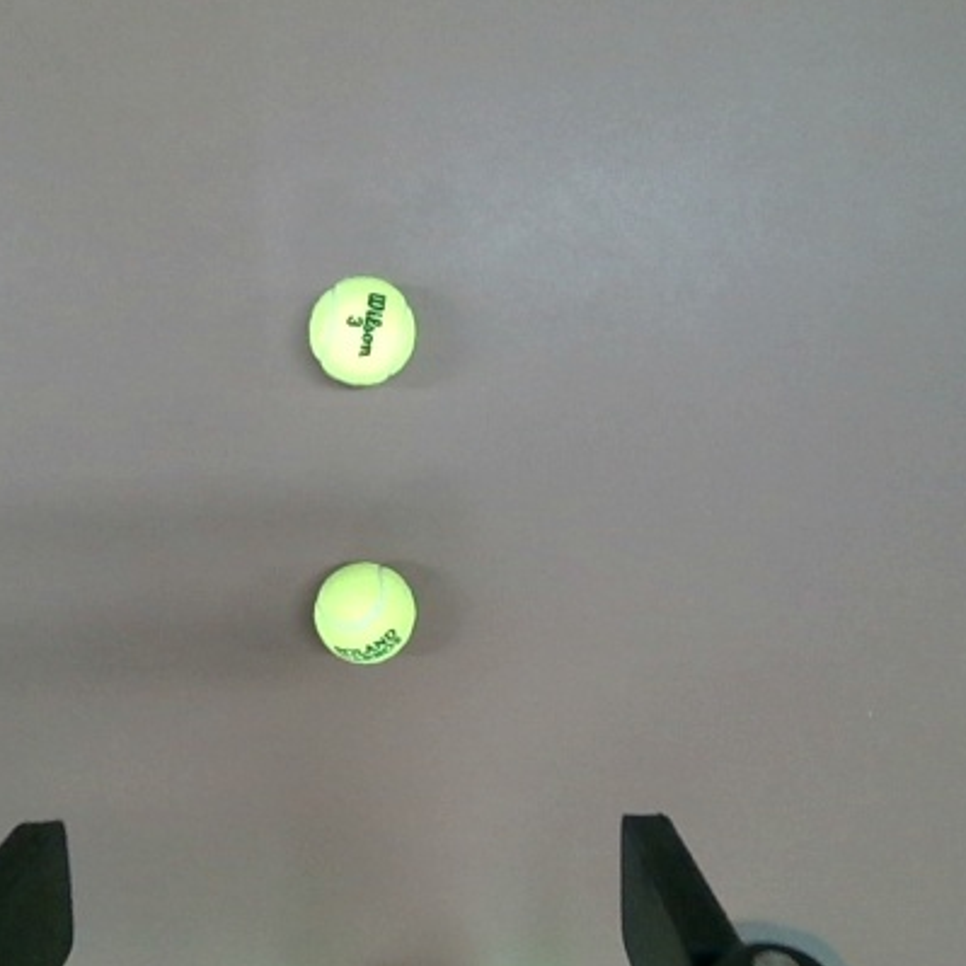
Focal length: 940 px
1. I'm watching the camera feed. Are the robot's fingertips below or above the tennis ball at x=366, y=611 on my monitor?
Below
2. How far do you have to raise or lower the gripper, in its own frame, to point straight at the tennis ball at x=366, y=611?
Down 0.068 m
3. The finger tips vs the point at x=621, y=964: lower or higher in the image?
Higher
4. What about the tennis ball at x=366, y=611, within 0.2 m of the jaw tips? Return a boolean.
False
